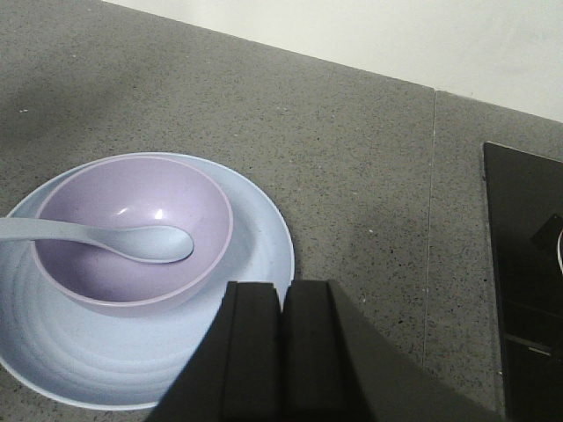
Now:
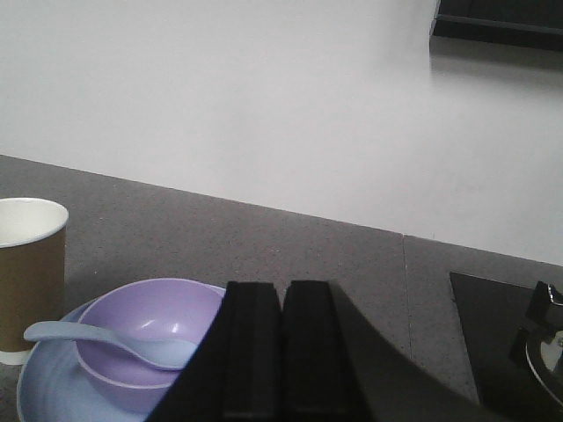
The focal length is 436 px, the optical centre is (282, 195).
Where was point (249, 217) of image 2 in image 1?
[253, 61]
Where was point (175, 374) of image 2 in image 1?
[161, 267]
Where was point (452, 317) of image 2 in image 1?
[479, 200]
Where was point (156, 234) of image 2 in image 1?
[140, 81]
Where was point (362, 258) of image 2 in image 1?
[384, 120]
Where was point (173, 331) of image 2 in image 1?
[157, 217]
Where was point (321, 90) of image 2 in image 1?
out of view
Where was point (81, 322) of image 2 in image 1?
[39, 216]
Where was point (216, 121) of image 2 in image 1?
out of view
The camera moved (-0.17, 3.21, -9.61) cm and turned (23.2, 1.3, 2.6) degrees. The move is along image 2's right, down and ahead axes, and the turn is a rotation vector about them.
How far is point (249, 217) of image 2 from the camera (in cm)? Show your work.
Match in image 1: (253, 61)
Lens distortion: small
Corrected for the turn = (253, 61) rotated by (-23.2, -1.3, -2.6) degrees = (242, 243)
Shift in y = 243 − 217 = 26 px
Pixels from centre = 243 − 195 = 48 px
Depth = (focal length × move down − pixels from centre × move ahead) / shift = (436 × 3.21 − 48 × (-9.61)) / 26 = (1399.56 − (-461.28)) / 26 = 1860.84 / 26 = 71.6 cm
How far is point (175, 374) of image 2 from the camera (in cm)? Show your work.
Match in image 1: (161, 267)
Lens distortion: small
Corrected for the turn = (161, 267) rotated by (-23.2, -1.3, -2.6) degrees = (136, 482)
Shift in y = 482 − 374 = 108 px
Pixels from centre = 482 − 195 = 287 px
Depth = (focal length × move down − pixels from centre × move ahead) / shift = (436 × 3.21 − 287 × (-9.61)) / 108 = (1399.56 − (-2758.07)) / 108 = 4157.63 / 108 = 38.5 cm
